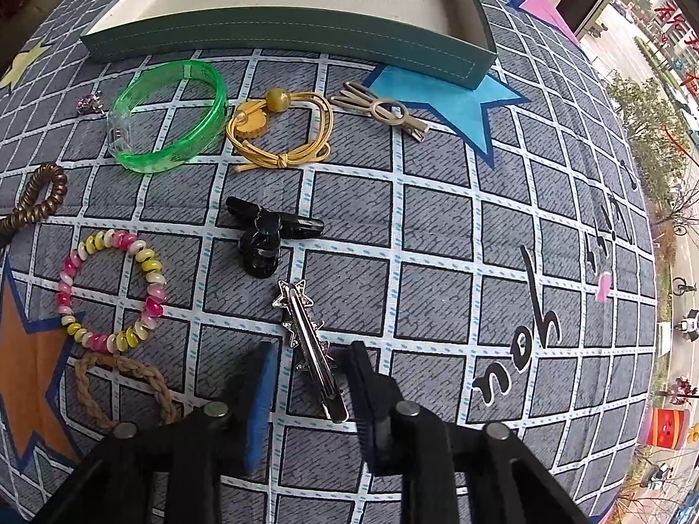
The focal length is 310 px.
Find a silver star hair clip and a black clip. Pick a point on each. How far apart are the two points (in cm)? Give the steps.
Silver star hair clip: at (312, 359), depth ≈ 12.2 cm
Black clip: at (268, 235), depth ≈ 12.0 cm
Offset in the image plane ≈ 5.3 cm
Depth offset = 12.2 - 12.0 = 0.2 cm
Total distance = √(offset in the image plane² + depth offset²) = √(5.3² + 0.2²) = 5.3 cm
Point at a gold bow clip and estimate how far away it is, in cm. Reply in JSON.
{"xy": [382, 111], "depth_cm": 14.3}
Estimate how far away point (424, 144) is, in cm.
14.4
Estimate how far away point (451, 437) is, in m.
0.069
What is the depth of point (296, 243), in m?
0.136
